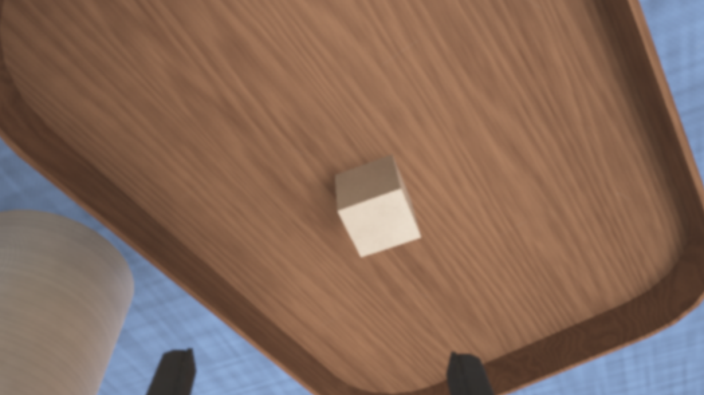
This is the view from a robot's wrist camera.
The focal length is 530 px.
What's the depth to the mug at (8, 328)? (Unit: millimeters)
The picture puts the mug at (8, 328) at a depth of 165 millimeters.

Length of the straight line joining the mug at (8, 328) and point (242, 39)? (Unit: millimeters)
A straight line from the mug at (8, 328) to point (242, 39) would be 119 millimeters long.

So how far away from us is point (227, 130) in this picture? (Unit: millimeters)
The camera is separated from point (227, 130) by 191 millimeters.

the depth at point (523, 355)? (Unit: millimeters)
Along the camera's viewing axis, point (523, 355) is 267 millimeters out.

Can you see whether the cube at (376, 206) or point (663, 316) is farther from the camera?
Of the cube at (376, 206) and point (663, 316), the more remote from the camera is point (663, 316).

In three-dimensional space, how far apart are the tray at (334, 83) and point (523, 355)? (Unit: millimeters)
The tray at (334, 83) and point (523, 355) sit about 170 millimeters from each other.

